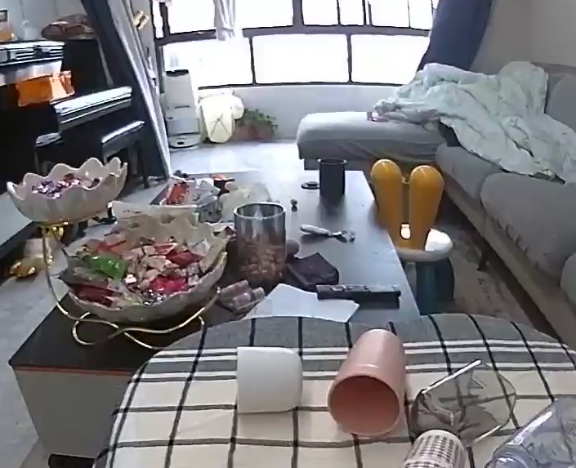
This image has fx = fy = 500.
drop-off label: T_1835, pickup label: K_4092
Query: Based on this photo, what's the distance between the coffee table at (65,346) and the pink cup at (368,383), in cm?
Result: Around 55.4 cm.
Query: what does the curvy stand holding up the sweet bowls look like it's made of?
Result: it looks like gold-coloured metal.
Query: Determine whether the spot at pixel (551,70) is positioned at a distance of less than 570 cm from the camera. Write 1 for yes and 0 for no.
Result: 1
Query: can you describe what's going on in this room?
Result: it's a lived-in living room with a grey sofa, a cluttered low table holding bowls of wrapped sweets, and a piano off to the left. in front there's a plaid-covered surface with several cups and clear items lying on it. daylight comes in through a big window at the back.
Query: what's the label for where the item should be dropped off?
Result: it's T_1835
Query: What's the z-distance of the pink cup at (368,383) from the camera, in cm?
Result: Around 45.6 cm.
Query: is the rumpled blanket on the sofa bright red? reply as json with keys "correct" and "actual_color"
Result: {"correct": false, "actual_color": "pale mint green"}
